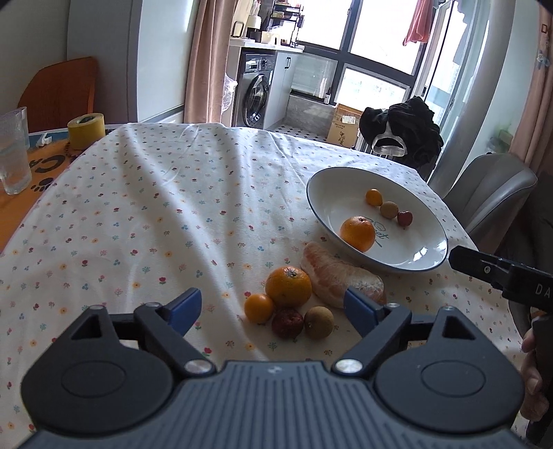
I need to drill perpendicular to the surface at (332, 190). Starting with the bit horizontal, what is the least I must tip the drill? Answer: Approx. 52 deg
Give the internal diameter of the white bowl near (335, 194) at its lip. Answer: Approx. 19.4 cm
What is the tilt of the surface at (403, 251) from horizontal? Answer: Approx. 2 deg
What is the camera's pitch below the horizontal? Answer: Approx. 40 deg
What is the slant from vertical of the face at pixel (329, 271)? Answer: Approx. 72 deg
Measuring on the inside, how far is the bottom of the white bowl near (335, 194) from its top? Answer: Approx. 3.3 cm
